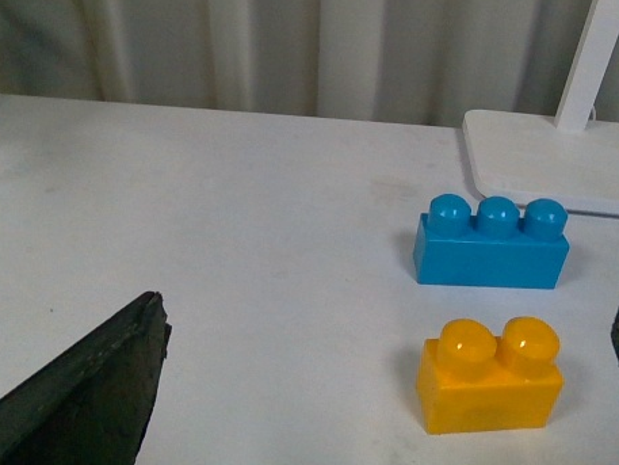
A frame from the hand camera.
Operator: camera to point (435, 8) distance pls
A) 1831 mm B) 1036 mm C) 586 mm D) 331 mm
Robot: C
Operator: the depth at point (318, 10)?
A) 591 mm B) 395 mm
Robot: A
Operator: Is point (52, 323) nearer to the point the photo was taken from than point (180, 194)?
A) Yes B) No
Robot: A
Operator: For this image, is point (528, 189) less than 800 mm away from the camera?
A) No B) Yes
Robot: B
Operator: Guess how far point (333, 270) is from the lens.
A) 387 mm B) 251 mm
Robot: A
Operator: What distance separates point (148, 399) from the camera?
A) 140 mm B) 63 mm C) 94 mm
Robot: C
